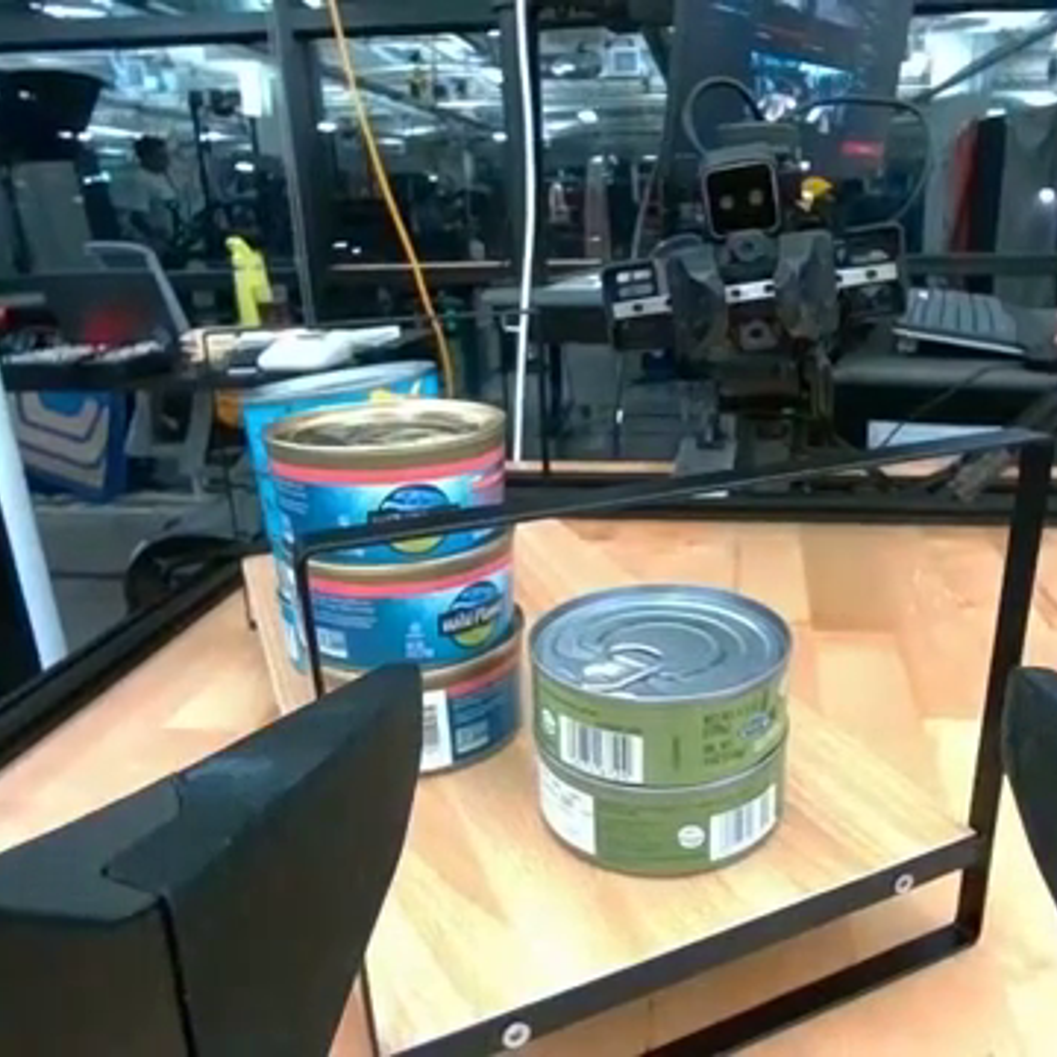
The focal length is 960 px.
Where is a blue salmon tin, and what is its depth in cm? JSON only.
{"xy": [471, 691], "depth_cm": 35.1}
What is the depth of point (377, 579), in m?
0.323
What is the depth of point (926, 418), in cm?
101.4
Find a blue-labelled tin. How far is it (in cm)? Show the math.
Position in the image: (427, 612)
Endpoints: (315, 621), (510, 595)
Span in pixels = √((510 - 315)² + (621 - 595)²) = 197 px
Actual span ≈ 6.9 cm
Depth = focal length · actual span / span in pixels = 960 · 6.9 / 197 = 33.6 cm
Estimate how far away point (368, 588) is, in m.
0.323
